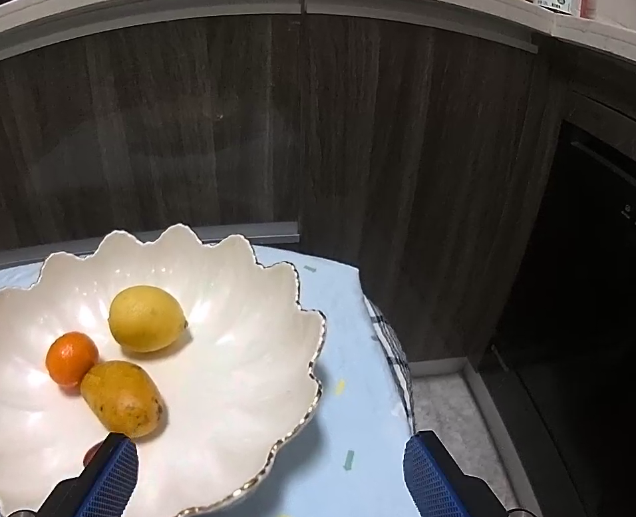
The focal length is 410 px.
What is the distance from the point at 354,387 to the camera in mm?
299

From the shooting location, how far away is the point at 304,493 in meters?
0.23

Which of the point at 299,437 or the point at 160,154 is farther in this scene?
the point at 160,154

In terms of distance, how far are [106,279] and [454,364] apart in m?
0.78

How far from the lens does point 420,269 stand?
0.72 metres

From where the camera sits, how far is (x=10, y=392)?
9.78 inches

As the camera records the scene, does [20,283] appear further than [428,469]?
Yes

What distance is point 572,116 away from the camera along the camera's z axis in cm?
51.7

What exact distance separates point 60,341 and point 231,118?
0.37 meters

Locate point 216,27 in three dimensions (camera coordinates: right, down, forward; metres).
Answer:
(-0.115, -0.296, 0.448)

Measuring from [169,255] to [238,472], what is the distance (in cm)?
21.8

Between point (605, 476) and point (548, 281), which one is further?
point (548, 281)

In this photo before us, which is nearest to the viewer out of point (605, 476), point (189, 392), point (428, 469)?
point (428, 469)

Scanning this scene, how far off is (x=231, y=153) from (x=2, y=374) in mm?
402

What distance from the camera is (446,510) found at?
0.255ft

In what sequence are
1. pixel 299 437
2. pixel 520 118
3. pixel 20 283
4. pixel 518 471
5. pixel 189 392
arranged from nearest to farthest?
pixel 299 437, pixel 189 392, pixel 20 283, pixel 520 118, pixel 518 471

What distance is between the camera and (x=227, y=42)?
46.3cm

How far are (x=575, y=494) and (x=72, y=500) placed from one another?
2.378 ft

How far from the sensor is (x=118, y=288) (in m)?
0.35

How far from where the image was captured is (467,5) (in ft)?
1.49

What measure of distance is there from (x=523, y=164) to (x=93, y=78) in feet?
2.16

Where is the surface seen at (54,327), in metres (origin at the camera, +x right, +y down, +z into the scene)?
(-0.235, 0.055, 0.309)

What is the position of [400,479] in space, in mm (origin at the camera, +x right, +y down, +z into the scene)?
(57, 140, 235)
